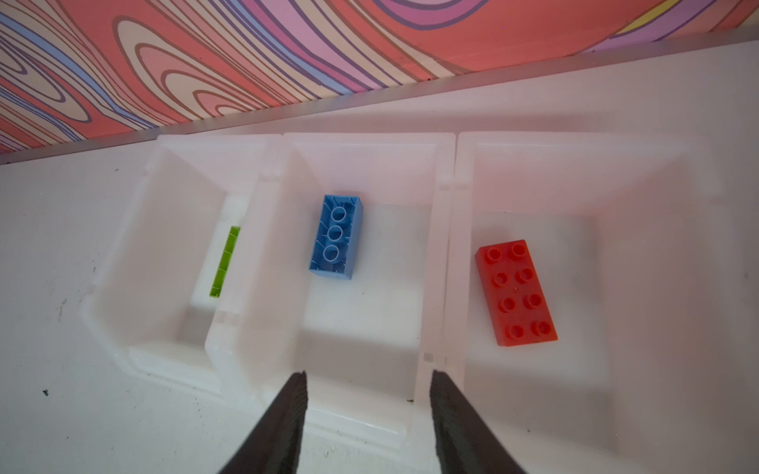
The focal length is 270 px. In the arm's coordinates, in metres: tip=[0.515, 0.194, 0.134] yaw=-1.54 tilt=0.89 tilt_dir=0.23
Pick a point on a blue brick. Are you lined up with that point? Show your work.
Blue brick: pixel (333, 259)
Where the gripper would land if lowered straight down: (398, 369)
Error right in the image: about -0.045 m
Error up in the image: about 0.074 m
Image right, in the arm's axes = (cos(yaw), sin(yaw)) = (cos(-1.54), sin(-1.54)) = (0.031, -1.000)
Image up, in the arm's axes = (-sin(yaw), cos(yaw)) = (1.000, 0.031)
Move = error right * image right + error up * image up = -0.045 * (0.031, -1.000) + 0.074 * (1.000, 0.031) = (0.073, 0.047) m
Target = tip + move = (0.515, 0.194) + (0.073, 0.047) = (0.588, 0.241) m
Length of the move = sqrt(0.073^2 + 0.047^2) = 0.087 m
Lined up (within 0.02 m)? 0.087 >= 0.02, so no
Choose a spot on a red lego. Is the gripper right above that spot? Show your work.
Red lego: pixel (520, 316)
Where the gripper would land if lowered straight down: (398, 369)
Error right in the image: about 0.083 m
Error up in the image: about 0.029 m
Image right, in the arm's axes = (cos(yaw), sin(yaw)) = (cos(-1.54), sin(-1.54)) = (0.031, -1.000)
Image up, in the arm's axes = (-sin(yaw), cos(yaw)) = (1.000, 0.031)
Move = error right * image right + error up * image up = 0.083 * (0.031, -1.000) + 0.029 * (1.000, 0.031) = (0.032, -0.082) m
Target = tip + move = (0.515, 0.194) + (0.032, -0.082) = (0.547, 0.112) m
Length of the move = sqrt(0.032^2 + (-0.082)^2) = 0.088 m
Lined up (within 0.02 m)? 0.088 >= 0.02, so no
